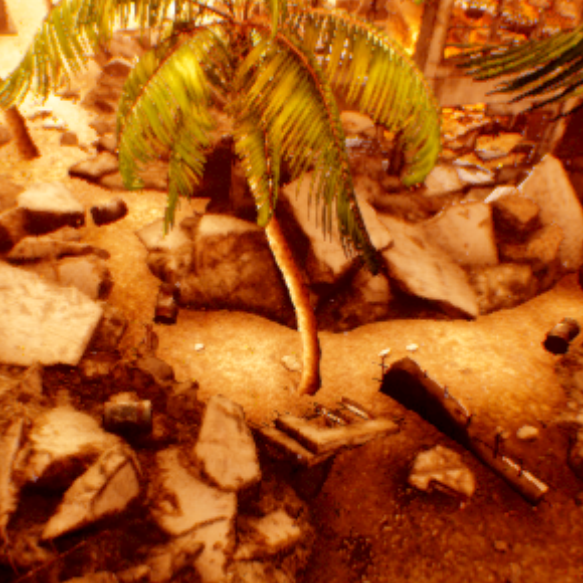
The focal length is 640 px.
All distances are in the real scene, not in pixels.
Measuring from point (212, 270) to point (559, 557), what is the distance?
9.59 metres

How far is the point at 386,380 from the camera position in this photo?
505 inches

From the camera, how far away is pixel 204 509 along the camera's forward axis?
10.0 metres

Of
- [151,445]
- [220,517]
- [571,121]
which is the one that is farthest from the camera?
[571,121]

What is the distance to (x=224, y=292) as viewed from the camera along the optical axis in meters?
15.5

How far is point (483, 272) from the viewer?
16729 millimetres

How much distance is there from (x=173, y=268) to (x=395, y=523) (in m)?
8.17

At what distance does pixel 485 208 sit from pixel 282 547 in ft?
36.4

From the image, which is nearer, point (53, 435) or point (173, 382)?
point (53, 435)

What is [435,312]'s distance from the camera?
50.8ft

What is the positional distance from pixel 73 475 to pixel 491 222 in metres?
12.6

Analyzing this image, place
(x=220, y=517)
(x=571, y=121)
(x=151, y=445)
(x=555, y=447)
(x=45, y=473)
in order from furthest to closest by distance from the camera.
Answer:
(x=571, y=121)
(x=555, y=447)
(x=151, y=445)
(x=220, y=517)
(x=45, y=473)

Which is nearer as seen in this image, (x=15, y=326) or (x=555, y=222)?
(x=15, y=326)

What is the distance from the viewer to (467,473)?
452 inches

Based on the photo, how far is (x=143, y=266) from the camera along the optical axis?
16.3 meters

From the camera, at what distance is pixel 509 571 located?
1019 centimetres

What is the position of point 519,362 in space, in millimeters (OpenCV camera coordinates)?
(5088, 1684, 14633)

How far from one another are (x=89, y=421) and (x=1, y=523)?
2891 millimetres

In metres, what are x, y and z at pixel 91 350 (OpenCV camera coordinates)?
(-4.33, 1.33, 13.58)

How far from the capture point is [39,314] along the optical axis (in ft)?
43.3

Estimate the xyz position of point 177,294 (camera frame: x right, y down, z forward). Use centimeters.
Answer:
(-274, 15, 1529)

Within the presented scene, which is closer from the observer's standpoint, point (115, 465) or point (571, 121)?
point (115, 465)

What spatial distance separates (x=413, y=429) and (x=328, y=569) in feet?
11.0
